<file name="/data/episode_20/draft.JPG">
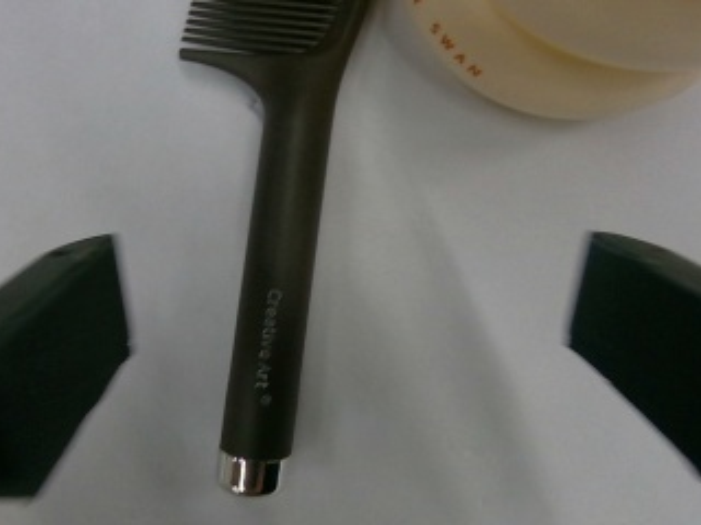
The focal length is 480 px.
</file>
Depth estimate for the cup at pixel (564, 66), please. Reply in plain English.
The depth at the cup at pixel (564, 66) is 4.5 inches.
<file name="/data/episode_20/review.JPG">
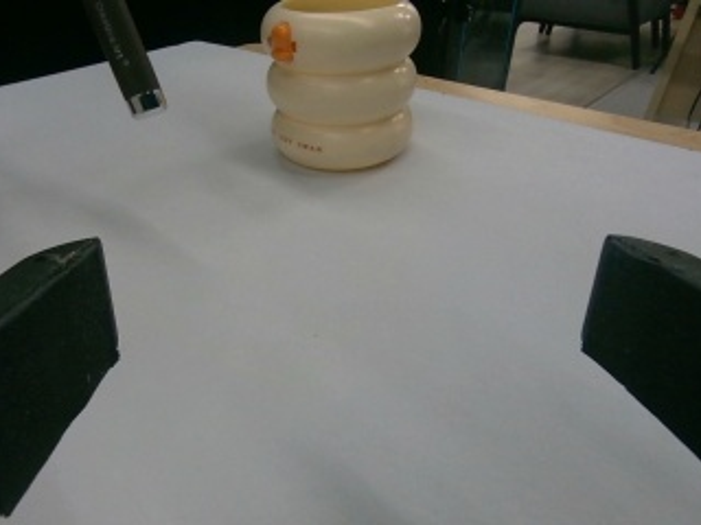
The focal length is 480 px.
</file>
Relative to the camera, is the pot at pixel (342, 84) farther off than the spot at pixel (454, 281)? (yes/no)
yes
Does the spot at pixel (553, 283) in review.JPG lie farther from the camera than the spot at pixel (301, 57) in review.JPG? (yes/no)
no
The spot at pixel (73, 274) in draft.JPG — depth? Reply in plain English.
In camera coordinates, the spot at pixel (73, 274) in draft.JPG has a depth of 2.8 inches.
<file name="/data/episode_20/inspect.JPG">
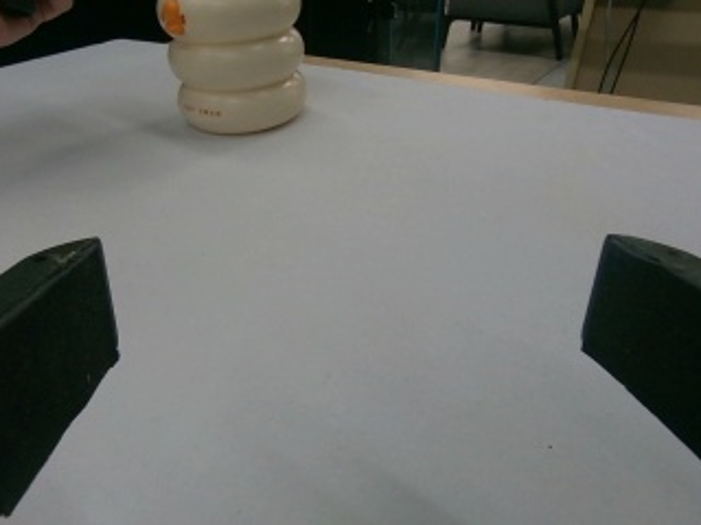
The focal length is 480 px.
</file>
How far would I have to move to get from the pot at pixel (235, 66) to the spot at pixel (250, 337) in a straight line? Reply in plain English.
The vector from the pot at pixel (235, 66) to the spot at pixel (250, 337) has a length of 8.6 inches.
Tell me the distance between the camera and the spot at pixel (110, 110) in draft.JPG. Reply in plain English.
The distance between the lens and the spot at pixel (110, 110) in draft.JPG is 5.1 inches.
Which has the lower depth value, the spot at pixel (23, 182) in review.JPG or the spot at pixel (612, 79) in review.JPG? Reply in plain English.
Comparing the spot at pixel (23, 182) in review.JPG and the spot at pixel (612, 79) in review.JPG, the smaller distance from the camera belongs to the spot at pixel (23, 182) in review.JPG.
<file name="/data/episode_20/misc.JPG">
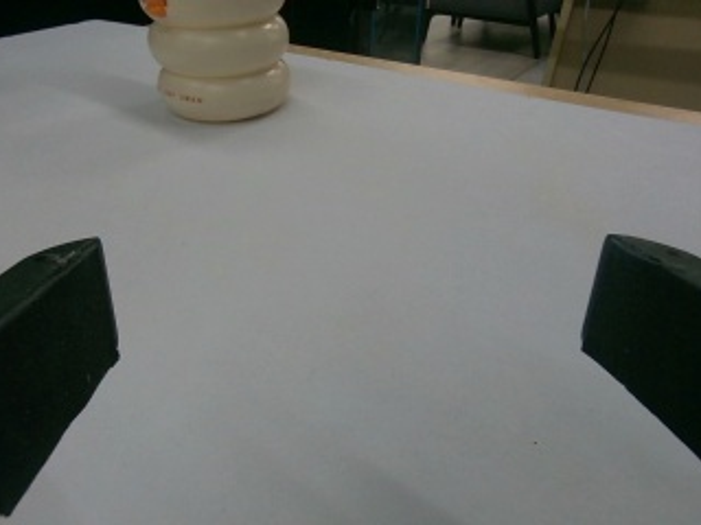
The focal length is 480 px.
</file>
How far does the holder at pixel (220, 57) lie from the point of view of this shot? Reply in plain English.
From the viewpoint of this photo, the holder at pixel (220, 57) is 12.4 inches away.
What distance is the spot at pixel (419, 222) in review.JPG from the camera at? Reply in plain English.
The picture puts the spot at pixel (419, 222) in review.JPG at a depth of 11.0 inches.
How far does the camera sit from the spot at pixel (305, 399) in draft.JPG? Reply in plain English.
The spot at pixel (305, 399) in draft.JPG appears at a camera distance of 5.4 inches.
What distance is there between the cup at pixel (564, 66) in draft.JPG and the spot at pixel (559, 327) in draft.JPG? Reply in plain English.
As the crow flies, the cup at pixel (564, 66) in draft.JPG to the spot at pixel (559, 327) in draft.JPG is 2.9 inches.
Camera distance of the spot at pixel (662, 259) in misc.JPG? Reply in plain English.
The distance from the camera to the spot at pixel (662, 259) in misc.JPG is 3.3 inches.
